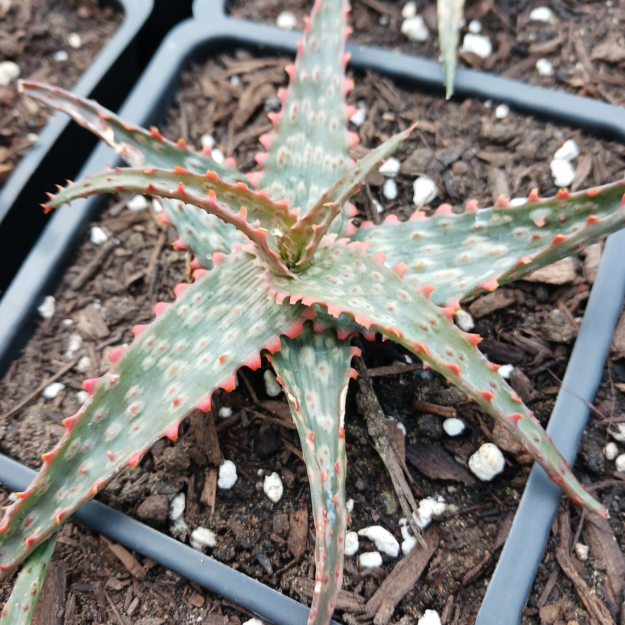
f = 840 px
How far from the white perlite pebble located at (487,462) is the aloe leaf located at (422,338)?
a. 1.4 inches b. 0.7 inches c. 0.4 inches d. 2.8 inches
a.
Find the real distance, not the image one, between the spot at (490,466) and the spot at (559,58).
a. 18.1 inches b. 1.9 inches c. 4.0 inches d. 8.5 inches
c.
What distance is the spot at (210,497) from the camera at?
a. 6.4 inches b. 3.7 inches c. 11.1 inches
a.
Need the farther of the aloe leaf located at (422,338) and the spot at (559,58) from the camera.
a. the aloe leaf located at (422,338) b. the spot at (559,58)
b.
